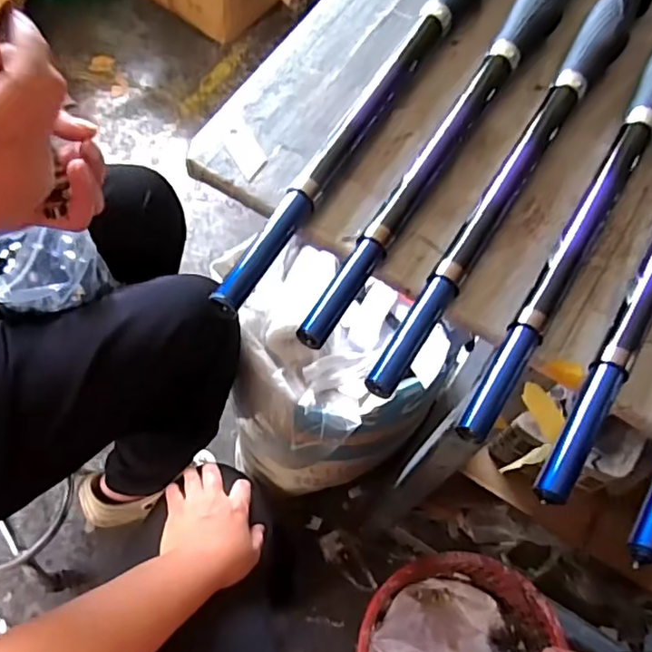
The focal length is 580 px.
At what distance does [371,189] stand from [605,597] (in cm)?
98.2

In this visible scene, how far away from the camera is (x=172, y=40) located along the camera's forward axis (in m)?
1.573

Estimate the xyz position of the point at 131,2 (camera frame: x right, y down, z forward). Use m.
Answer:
(-0.520, -0.814, 1.649)

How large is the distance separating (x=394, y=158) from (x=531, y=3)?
5.92 inches

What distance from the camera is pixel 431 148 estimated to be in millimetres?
383

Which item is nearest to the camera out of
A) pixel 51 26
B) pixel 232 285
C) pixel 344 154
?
pixel 232 285

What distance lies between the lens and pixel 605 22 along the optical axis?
1.446ft

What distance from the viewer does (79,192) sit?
0.401 metres

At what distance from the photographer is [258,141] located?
0.394 metres

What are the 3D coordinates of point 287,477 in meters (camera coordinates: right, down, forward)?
(-0.070, 0.269, 0.969)

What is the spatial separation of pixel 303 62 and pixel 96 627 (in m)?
0.403

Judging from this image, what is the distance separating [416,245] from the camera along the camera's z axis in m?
0.366

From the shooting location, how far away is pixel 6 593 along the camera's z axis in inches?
35.74

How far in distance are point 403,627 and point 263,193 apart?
70.5cm

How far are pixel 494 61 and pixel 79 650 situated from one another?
1.514ft

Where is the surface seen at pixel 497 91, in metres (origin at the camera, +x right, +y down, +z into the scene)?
(0.108, -0.145, 0.424)

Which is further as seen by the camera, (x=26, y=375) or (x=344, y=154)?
(x=26, y=375)

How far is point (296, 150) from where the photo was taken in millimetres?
394

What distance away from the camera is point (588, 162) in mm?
413

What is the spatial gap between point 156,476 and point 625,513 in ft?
2.420

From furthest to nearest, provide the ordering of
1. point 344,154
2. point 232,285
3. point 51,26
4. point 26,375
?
point 51,26 > point 26,375 > point 344,154 > point 232,285

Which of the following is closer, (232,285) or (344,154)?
(232,285)
